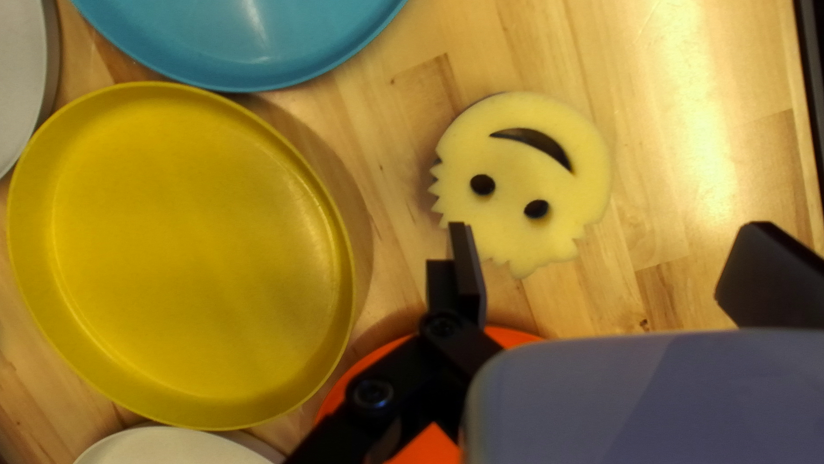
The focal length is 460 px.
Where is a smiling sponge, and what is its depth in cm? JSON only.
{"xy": [541, 168], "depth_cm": 25.4}
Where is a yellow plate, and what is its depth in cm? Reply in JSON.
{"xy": [180, 257], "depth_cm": 33.6}
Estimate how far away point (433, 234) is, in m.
0.312
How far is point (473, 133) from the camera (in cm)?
25.2
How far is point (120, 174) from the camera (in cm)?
32.0
